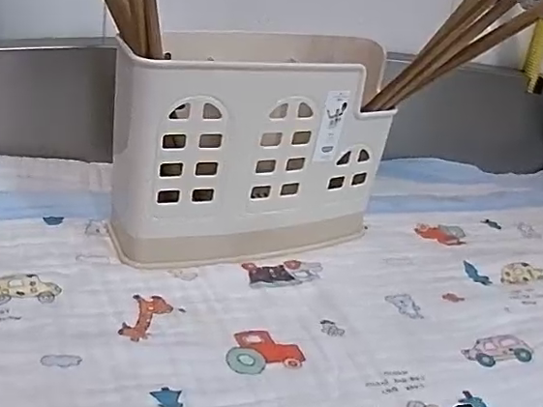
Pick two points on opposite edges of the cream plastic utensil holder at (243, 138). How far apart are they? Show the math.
Real size ≈ 15.6 cm
Opposite edges: (252, 34), (252, 258)
Size in the image = 258 − 34 = 224 px
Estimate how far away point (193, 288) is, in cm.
38.0
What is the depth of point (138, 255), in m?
0.393
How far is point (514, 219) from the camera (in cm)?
50.6
